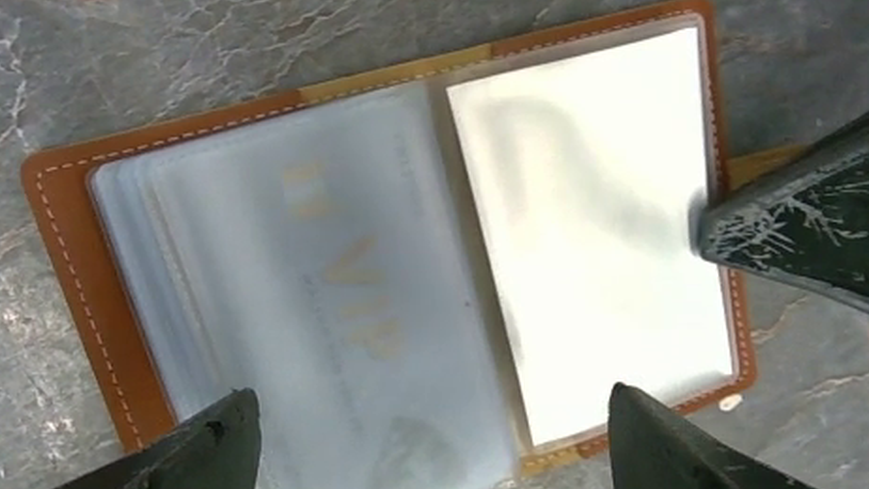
Would the gripper still be short of the card holder near x=143, y=390 after advancing 2.2 cm in the direction it points?

no

Left or right: which way must the jaws travel to line up with the card holder near x=143, y=390?

left

